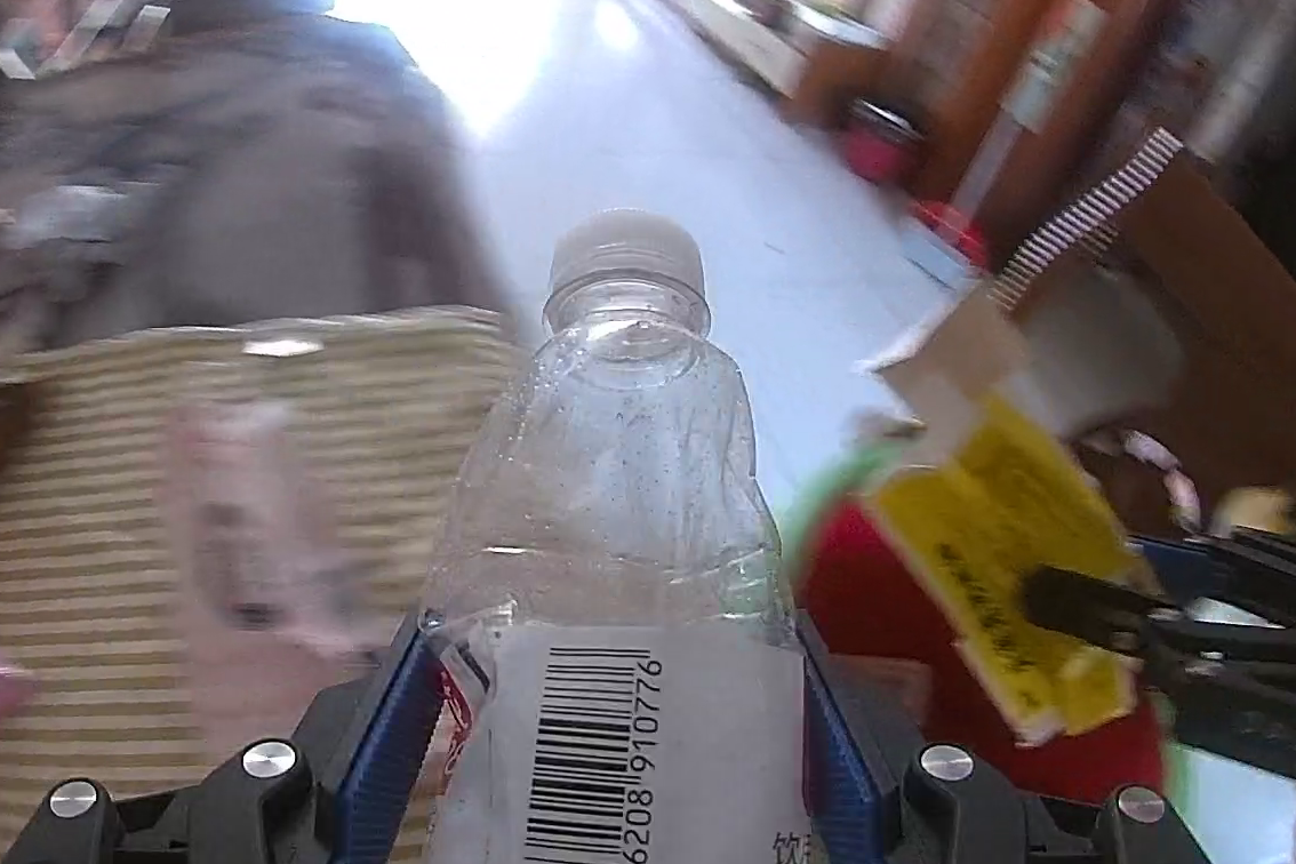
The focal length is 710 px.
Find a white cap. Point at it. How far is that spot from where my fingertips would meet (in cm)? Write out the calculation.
Where the fingertips would meet: at (608, 636), depth ≈ 13.1 cm
White cap: at (624, 241), depth ≈ 13.4 cm
Forward = object depth − fingertip depth = 13.4 − 13.1 = 0.3 cm
Right of the fingertips ≈ 0.3 cm
Down from the fingertips ≈ -7.6 cm
Straight-line distance = √(forward² + right² + down²) = √(0.3² + 0.3² + (-7.6)²) = 7.6 cm
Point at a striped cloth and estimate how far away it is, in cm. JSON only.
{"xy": [66, 572], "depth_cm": 22.8}
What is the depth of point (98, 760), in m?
0.192
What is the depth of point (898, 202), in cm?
212.2
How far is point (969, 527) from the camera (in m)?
0.194
